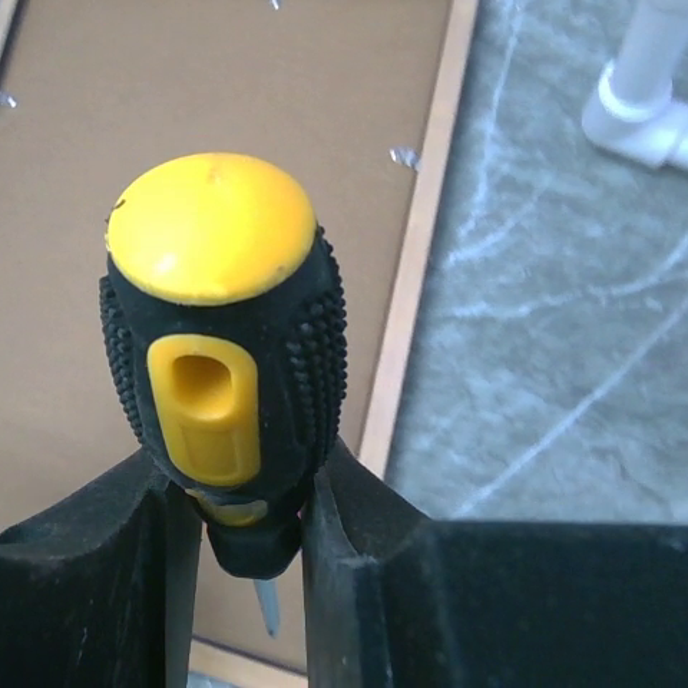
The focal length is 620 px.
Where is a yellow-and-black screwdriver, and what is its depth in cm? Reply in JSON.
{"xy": [222, 285], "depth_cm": 6.1}
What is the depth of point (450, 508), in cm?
33.8
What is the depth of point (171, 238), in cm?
6.2
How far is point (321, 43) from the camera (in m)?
0.40
